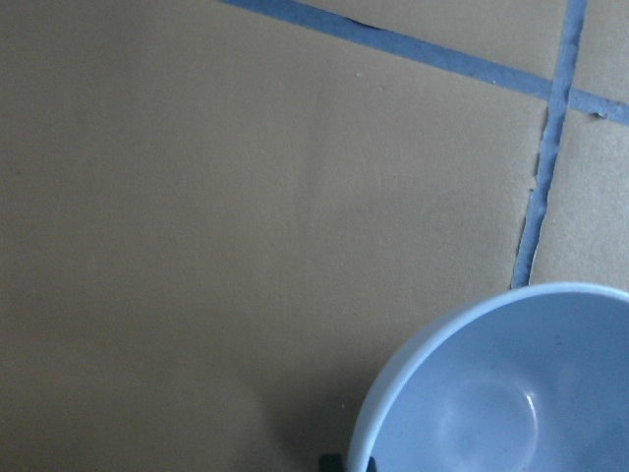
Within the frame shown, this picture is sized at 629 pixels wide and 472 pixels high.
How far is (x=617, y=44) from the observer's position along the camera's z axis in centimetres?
21.9

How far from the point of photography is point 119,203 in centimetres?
18.3

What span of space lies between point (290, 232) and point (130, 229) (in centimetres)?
6.4

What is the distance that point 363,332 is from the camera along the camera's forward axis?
0.651 feet

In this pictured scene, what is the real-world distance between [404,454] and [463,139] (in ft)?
0.445

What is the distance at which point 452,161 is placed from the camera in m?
0.203

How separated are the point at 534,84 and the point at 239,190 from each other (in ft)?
0.475

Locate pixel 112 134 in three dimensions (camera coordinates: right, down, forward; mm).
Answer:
(-81, -42, 183)

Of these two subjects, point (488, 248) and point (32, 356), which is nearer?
point (32, 356)

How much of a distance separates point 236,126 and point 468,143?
0.336 ft

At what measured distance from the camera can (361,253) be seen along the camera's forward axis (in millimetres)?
197

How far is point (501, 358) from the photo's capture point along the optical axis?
190 millimetres

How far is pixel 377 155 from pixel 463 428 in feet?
0.398

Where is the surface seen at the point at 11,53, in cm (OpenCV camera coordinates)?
(-11.9, -7.2, 17.8)

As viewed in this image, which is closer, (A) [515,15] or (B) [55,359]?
(B) [55,359]

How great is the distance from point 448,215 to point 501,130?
0.154 feet

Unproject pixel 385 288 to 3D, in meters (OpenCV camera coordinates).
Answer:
(0.031, 0.022, 0.199)

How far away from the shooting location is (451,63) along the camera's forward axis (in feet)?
0.673

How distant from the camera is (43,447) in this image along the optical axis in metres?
0.179

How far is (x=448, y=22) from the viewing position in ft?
0.675
